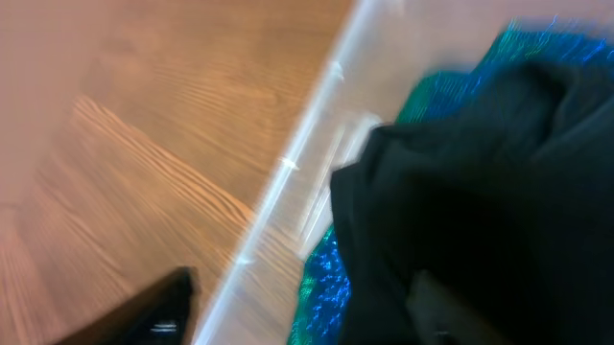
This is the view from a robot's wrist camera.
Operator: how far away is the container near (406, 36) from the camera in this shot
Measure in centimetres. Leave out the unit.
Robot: 29.5
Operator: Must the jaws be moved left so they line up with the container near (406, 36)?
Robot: No.
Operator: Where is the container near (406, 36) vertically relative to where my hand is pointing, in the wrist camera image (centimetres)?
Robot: up: 6.5
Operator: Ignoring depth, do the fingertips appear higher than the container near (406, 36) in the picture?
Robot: No.
